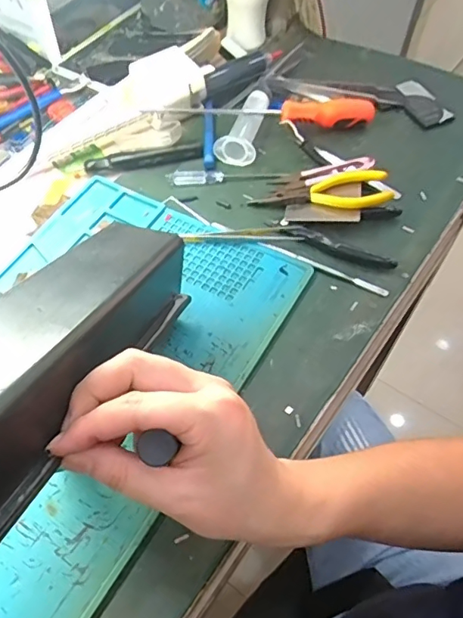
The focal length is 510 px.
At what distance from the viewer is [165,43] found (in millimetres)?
687

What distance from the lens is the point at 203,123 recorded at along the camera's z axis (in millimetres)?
569

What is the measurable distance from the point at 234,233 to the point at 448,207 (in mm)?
203

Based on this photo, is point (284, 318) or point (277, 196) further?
point (277, 196)

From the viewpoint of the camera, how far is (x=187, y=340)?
420 mm

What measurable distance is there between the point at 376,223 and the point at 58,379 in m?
0.344

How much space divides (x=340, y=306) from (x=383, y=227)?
10.1 cm

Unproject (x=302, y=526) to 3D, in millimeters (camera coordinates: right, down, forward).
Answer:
(39, 120, 274)

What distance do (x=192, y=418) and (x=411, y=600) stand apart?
0.330 metres

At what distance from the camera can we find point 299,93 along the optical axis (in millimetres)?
625

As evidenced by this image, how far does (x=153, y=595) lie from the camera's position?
1.007 feet

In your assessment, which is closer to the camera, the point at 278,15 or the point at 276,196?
the point at 276,196

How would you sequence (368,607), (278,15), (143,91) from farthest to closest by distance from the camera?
(278,15), (143,91), (368,607)

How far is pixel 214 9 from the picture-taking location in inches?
26.58

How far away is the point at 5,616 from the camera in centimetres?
29.1

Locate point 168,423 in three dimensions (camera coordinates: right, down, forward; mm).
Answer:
(-30, 54, 234)

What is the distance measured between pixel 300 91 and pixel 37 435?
1.717 ft

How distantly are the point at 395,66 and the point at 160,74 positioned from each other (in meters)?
0.277

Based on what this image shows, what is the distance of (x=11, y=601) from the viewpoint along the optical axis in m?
0.297

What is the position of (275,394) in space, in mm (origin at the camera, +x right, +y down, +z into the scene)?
(33, 67, 391)

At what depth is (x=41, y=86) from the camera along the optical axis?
610 mm

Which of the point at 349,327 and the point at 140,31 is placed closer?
the point at 349,327

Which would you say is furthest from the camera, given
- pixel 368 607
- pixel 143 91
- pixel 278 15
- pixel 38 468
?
pixel 278 15
